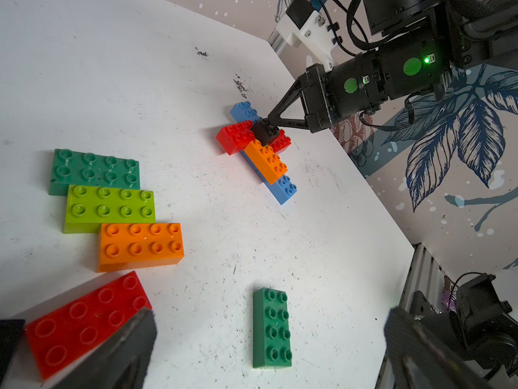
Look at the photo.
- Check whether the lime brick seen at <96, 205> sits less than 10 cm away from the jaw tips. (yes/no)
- no
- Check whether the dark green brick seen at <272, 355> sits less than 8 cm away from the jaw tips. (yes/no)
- no
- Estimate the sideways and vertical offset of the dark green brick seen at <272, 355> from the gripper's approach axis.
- right by 0.2 cm / down by 14.7 cm
